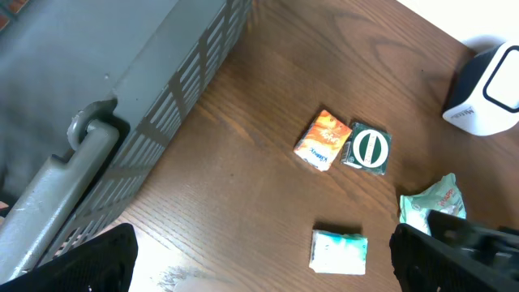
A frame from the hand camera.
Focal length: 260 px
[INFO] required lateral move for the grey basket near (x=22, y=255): left
